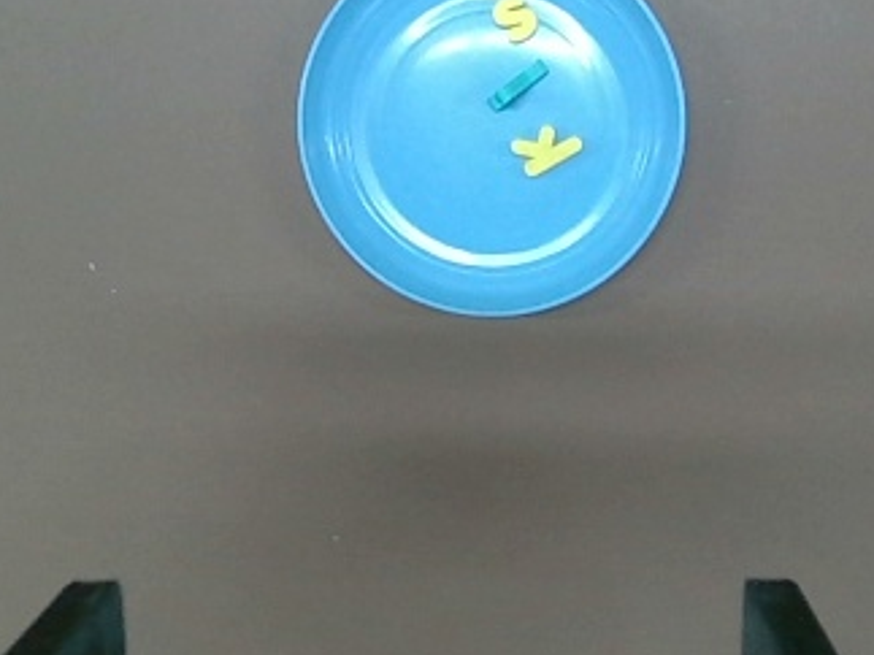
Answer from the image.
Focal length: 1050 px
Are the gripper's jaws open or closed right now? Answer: Open, spread wide apart
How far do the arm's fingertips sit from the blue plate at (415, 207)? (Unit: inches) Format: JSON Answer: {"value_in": 15.7}
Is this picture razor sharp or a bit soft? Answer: A bit soft
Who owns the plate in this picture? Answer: I can't tell who owns the plate from a photo.
